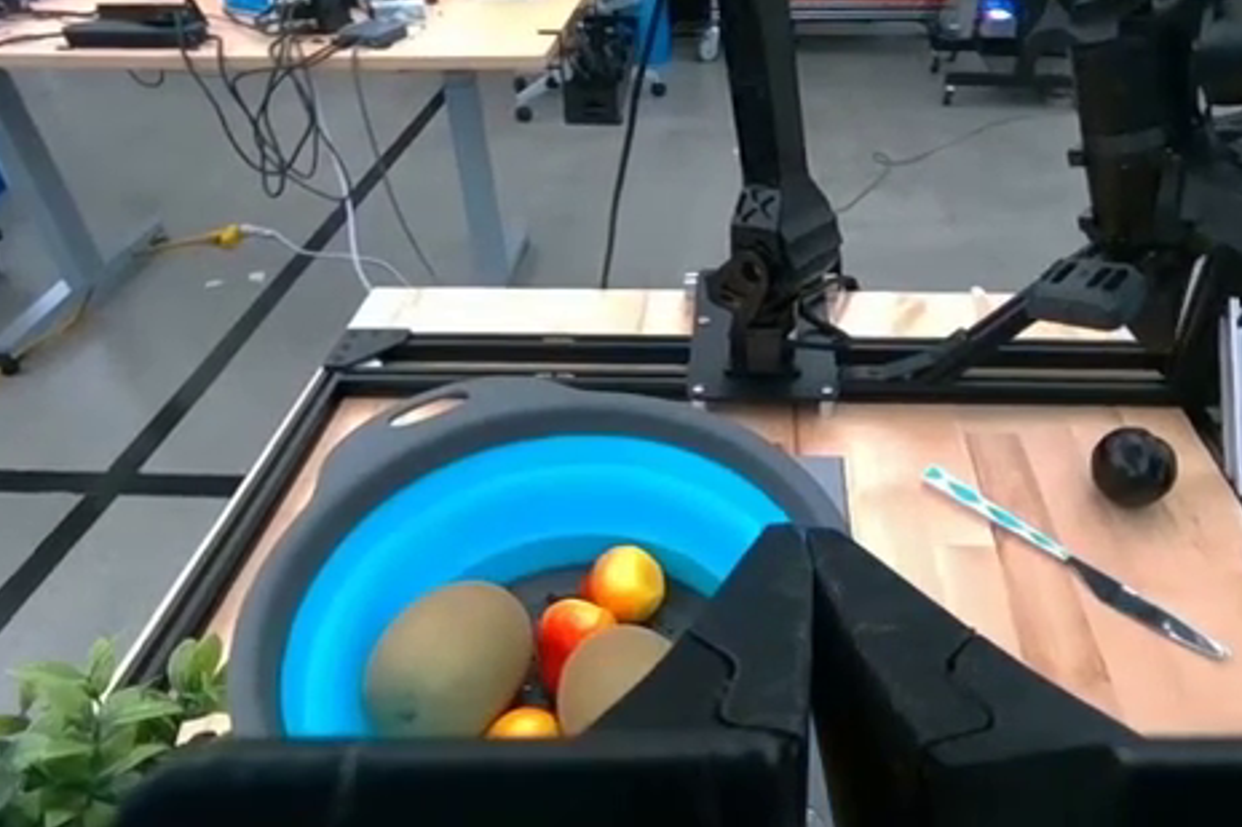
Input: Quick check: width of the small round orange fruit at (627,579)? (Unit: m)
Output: 0.029
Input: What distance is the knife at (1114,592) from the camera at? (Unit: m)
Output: 0.576
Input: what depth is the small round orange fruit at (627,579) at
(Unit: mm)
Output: 349
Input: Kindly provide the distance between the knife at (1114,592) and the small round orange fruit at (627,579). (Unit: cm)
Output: 37.8
